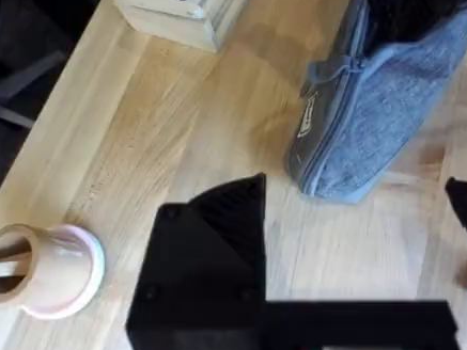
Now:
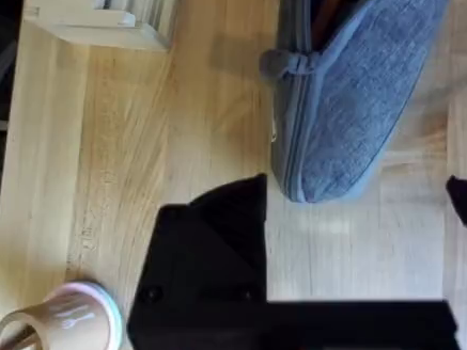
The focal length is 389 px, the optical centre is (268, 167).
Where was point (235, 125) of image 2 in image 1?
[259, 122]
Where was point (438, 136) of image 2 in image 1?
[434, 166]
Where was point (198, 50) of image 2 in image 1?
[243, 58]
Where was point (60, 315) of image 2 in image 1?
[55, 240]
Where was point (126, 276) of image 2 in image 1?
[121, 233]
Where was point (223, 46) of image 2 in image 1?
[265, 59]
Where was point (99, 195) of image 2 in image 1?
[119, 156]
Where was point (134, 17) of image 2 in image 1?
[202, 12]
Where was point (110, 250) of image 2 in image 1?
[113, 206]
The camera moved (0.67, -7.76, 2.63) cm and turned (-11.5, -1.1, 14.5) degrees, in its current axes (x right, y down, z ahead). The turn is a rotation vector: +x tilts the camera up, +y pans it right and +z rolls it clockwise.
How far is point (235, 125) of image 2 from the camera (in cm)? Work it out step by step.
Match in image 1: (259, 122)
Lens distortion: small
Corrected for the turn = (259, 122) rotated by (11.5, 1.1, -14.5) degrees = (245, 44)
Shift in y = 44 − 125 = -81 px
Pixels from centre = 44 − 167 = -123 px
Depth = (focal length × move down − pixels from centre × move ahead) ÷ shift = (389 × (-7.76) − (-123) × 2.63) ÷ (-81) = (-3018.64 − (-323.49)) ÷ (-81) = -2695.15 ÷ (-81) = 33.3 cm
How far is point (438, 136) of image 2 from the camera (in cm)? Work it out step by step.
Match in image 1: (434, 166)
Lens distortion: small
Corrected for the turn = (434, 166) rotated by (11.5, 1.1, -14.5) degrees = (432, 43)
Shift in y = 43 − 136 = -93 px
Pixels from centre = 43 − 167 = -124 px
Depth = (focal length × move down − pixels from centre × move ahead) ÷ shift = (389 × (-7.76) − (-124) × 2.63) ÷ (-93) = (-3018.64 − (-326.12)) ÷ (-93) = -2692.52 ÷ (-93) = 29.0 cm
